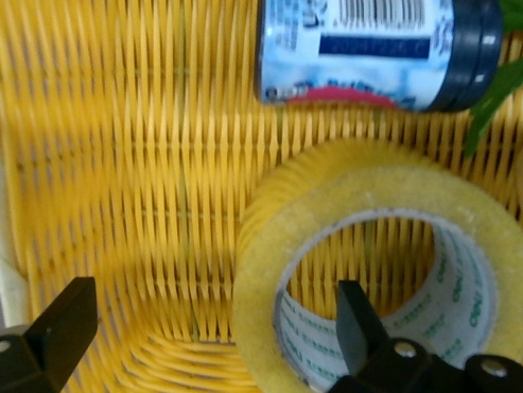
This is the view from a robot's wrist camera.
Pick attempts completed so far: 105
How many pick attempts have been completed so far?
So far, 105 pick attempts have been completed.
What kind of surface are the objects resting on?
They are resting on a yellow woven, wicker-like surface.
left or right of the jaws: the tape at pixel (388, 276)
right
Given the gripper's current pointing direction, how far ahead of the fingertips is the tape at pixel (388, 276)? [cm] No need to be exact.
3 cm
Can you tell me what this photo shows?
A roll of yellowish tape and a blue labelled container with a dark lid lie on a yellow woven surface, with black gripper fingers reaching in from the bottom edge.
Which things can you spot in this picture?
roll of tape, blue container with a dark lid, yellow woven basket, green leaves, black gripper fingers
